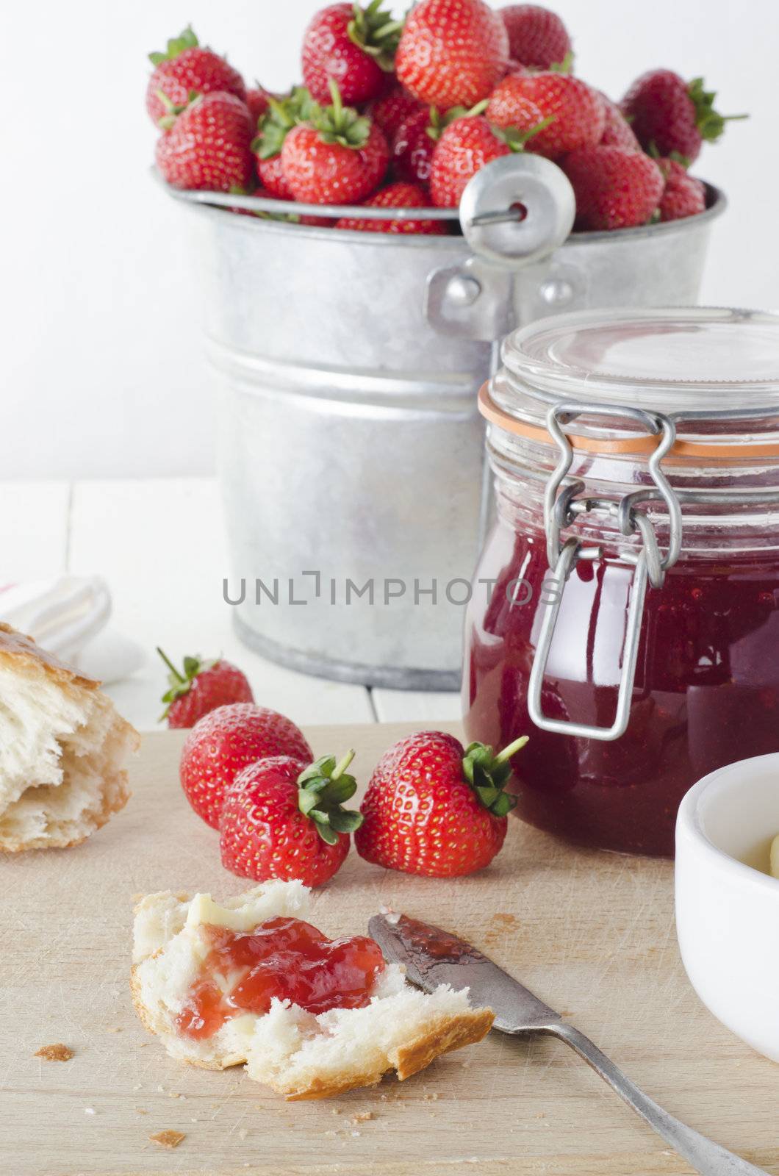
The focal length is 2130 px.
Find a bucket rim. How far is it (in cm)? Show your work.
Position in the image: (426, 238)
Edges: (162, 186), (708, 223)
Apparent span = sqrt((708 - 162)**2 + (223 - 186)**2) = 547 px
Physical span ~ 15.8 cm
Depth = focal length * physical span / apparent span = 2130 * 15.8 / 547 = 61.5 cm
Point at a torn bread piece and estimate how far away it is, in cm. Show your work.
Position in the image: (286, 1023)
Edges: (134, 952), (480, 1038)
Apparent span = sqrt((480 - 134)**2 + (1038 - 952)**2) = 357 px
Physical span ~ 7.4 cm
Depth = focal length * physical span / apparent span = 2130 * 7.4 / 357 = 44.2 cm
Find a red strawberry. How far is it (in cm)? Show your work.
Position in the image: (436, 805)
Edges: (358, 852), (526, 741)
Apparent span = sqrt((526 - 358)**2 + (852 - 741)**2) = 201 px
Physical span ~ 4.8 cm
Depth = focal length * physical span / apparent span = 2130 * 4.8 / 201 = 50.9 cm
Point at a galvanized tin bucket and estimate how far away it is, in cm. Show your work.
Position in the image: (387, 406)
Edges: (256, 646), (524, 156)
Apparent span = sqrt((524 - 256)**2 + (646 - 156)**2) = 559 px
Physical span ~ 17.1 cm
Depth = focal length * physical span / apparent span = 2130 * 17.1 / 559 = 65.2 cm
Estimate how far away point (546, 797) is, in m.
0.51
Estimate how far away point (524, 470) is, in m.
0.50
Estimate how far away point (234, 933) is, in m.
0.46
